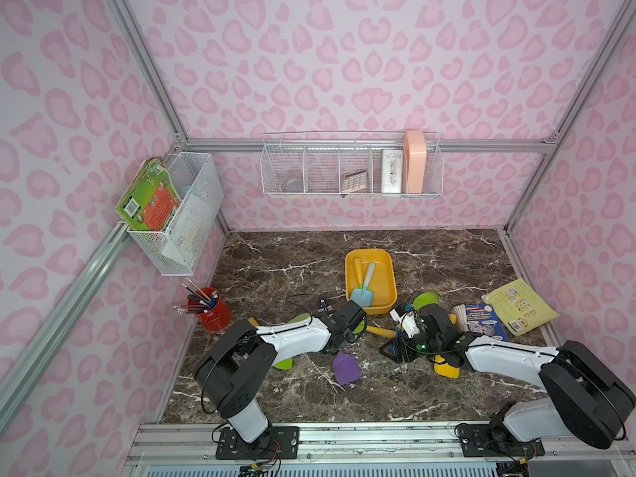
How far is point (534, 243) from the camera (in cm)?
113.0
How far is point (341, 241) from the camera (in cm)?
119.8
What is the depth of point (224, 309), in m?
0.99
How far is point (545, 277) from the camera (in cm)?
107.4
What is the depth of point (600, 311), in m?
0.84
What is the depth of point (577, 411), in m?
0.43
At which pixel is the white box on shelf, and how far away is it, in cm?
(392, 159), 93.6 cm
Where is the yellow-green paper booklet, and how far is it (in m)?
(514, 303), 1.005 m
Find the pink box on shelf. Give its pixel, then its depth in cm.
(415, 150), 82.7 cm
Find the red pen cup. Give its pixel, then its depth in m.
(214, 313), 0.883 m
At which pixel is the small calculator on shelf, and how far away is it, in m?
(355, 181), 0.960 m
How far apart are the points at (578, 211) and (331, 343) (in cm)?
84.5
